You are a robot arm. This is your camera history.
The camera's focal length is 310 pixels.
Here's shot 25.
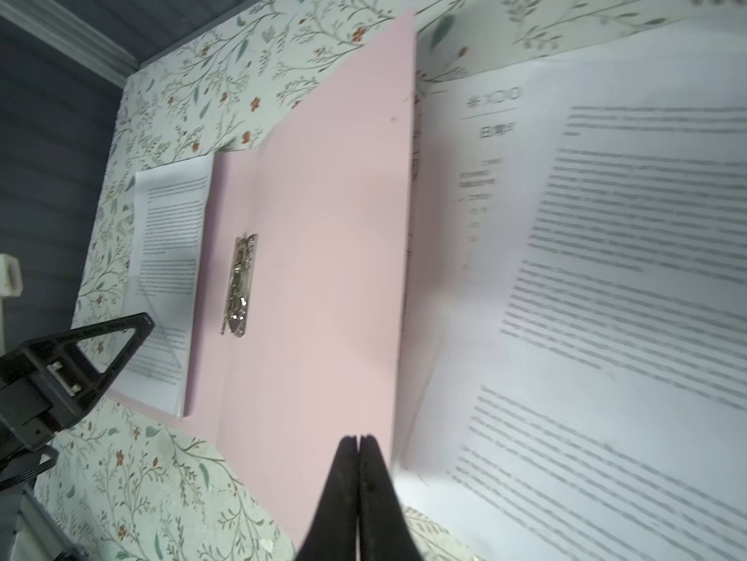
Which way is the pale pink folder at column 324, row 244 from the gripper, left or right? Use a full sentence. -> Aligning the TCP with the pale pink folder at column 324, row 244 requires a shift to the left.
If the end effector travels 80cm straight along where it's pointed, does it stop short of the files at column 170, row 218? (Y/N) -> N
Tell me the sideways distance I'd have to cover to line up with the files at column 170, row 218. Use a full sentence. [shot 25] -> Centering the tool tip on the files at column 170, row 218 calls for a sideways translation of 25.7cm to the left.
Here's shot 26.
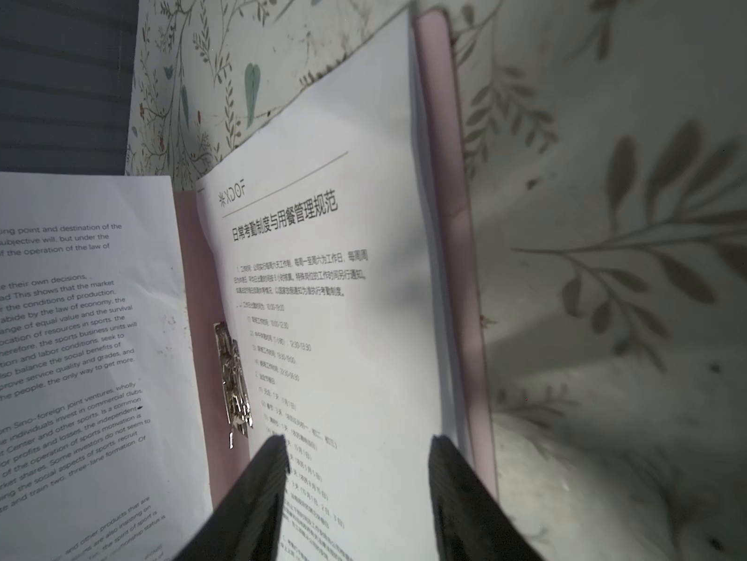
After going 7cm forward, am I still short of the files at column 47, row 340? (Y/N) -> Y
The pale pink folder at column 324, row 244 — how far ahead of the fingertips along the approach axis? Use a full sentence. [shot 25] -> The remaining forward travel before the fingers are even with the pale pink folder at column 324, row 244 is 17.8cm.
